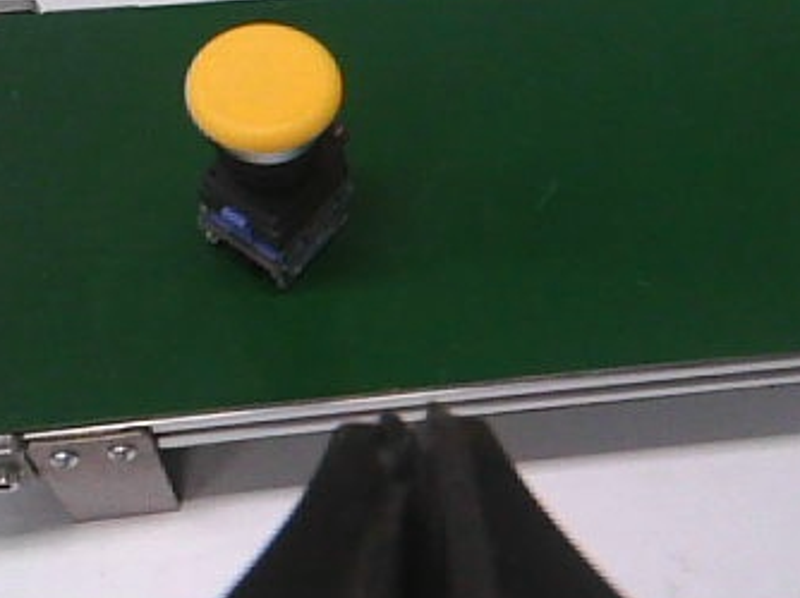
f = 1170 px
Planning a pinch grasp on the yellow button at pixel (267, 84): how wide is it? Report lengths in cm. 3.8 cm
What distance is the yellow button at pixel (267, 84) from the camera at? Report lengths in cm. 28.9 cm
